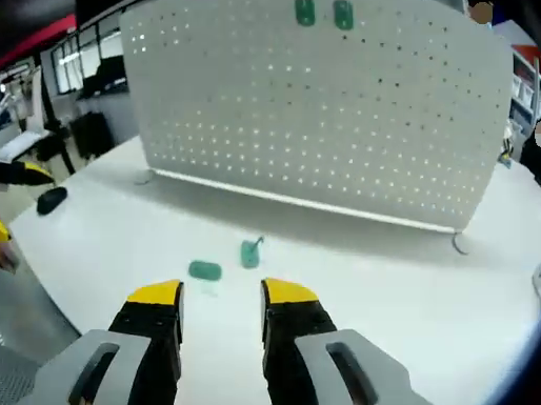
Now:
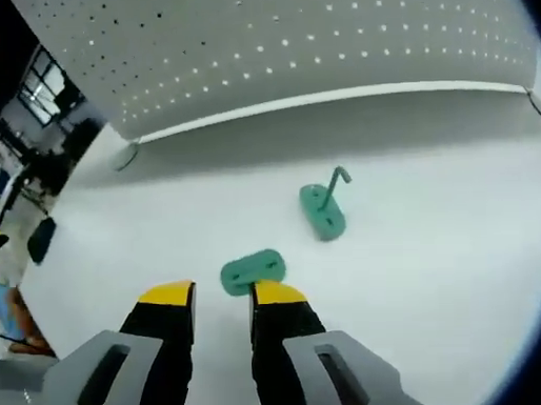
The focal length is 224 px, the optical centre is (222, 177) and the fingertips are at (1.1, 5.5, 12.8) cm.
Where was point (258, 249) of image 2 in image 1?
[211, 262]
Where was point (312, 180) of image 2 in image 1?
[251, 239]
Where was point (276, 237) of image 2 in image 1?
[220, 259]
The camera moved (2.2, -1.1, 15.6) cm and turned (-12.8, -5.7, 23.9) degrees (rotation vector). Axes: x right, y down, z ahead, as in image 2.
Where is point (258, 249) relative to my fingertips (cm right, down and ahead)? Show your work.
In image 1: (211, 262)
Lens distortion: too large to triangulate
Depth by eye ~ 15.4 cm
Right of the camera ~ 2.6 cm
Down from the camera ~ 5.2 cm
Offset = (right, down, depth) - fingertips = (2.6, 5.2, 15.4) - (1.1, 5.5, 12.8) = (1.5, -0.3, 2.6) cm
Between the fingers? no
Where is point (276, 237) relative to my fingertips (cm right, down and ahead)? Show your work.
In image 1: (220, 259)
Lens distortion: too large to triangulate
Depth by eye ~ 15.4 cm
Right of the camera ~ 3.9 cm
Down from the camera ~ 4.4 cm
Offset = (right, down, depth) - fingertips = (3.9, 4.4, 15.4) - (1.1, 5.5, 12.8) = (2.8, -1.1, 2.6) cm
Between the fingers? no
